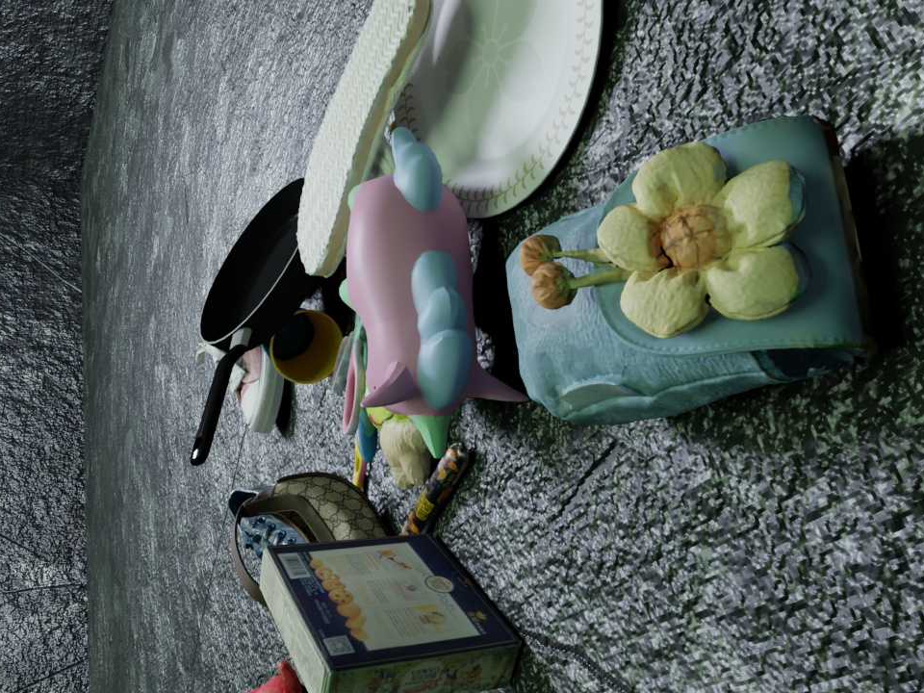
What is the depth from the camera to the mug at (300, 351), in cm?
95.6
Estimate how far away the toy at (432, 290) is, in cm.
64.1
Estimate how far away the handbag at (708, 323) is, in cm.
42.5
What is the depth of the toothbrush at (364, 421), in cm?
83.4
